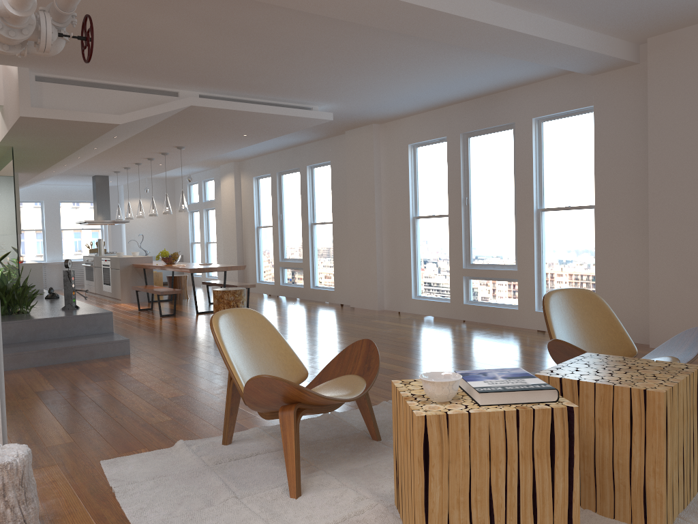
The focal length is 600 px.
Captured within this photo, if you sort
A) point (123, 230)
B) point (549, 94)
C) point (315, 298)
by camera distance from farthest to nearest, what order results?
point (123, 230)
point (315, 298)
point (549, 94)

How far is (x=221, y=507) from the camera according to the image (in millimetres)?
2466

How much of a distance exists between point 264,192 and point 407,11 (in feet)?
26.9

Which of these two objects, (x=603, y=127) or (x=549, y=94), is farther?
(x=549, y=94)

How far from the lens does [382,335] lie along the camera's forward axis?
666cm

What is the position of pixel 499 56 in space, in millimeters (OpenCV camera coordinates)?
(1382, -1884, 5560)

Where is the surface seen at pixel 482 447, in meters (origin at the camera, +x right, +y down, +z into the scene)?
(0.44, 0.61, 1.98)

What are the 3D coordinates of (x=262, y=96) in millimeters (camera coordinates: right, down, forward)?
(-984, -1871, 6841)

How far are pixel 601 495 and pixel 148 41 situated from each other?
4478mm

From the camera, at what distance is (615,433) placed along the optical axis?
2270mm

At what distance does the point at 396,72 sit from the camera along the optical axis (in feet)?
19.7

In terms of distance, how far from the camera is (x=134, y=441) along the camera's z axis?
132 inches

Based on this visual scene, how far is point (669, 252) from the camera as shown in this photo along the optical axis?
17.6ft

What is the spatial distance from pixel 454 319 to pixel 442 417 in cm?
583

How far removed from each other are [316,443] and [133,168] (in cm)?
976

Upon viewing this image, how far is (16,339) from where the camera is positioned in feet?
19.4

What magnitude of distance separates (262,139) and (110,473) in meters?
6.45

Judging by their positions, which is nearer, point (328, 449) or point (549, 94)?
point (328, 449)

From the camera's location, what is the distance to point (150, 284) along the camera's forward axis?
11204 millimetres

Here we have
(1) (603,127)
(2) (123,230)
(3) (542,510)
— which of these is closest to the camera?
(3) (542,510)

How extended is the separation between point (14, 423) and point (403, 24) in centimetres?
374

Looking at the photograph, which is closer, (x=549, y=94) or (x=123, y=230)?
(x=549, y=94)

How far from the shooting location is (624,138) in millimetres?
5784
